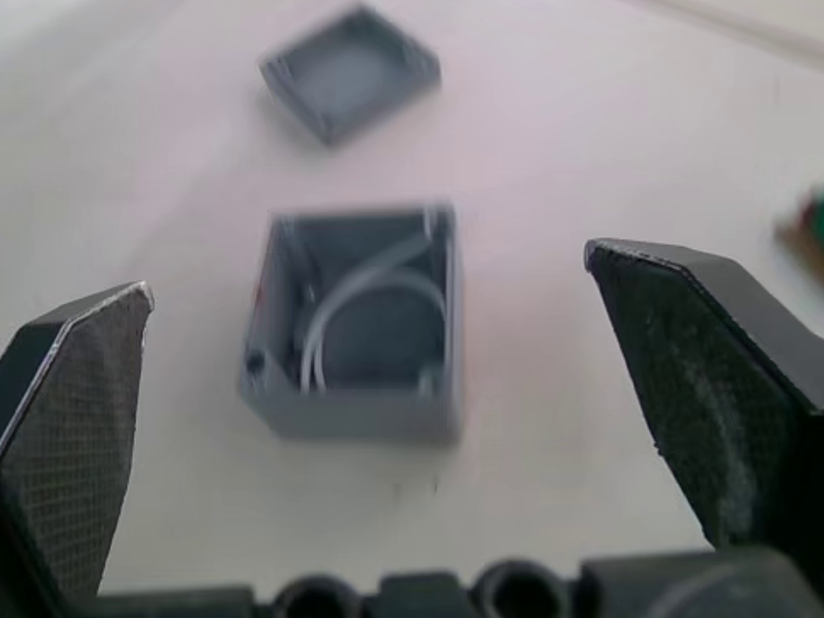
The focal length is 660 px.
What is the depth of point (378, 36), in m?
0.38
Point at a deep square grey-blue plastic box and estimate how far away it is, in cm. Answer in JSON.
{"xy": [372, 61], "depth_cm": 37.0}
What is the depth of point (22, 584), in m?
0.06
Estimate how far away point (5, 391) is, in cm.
6.9
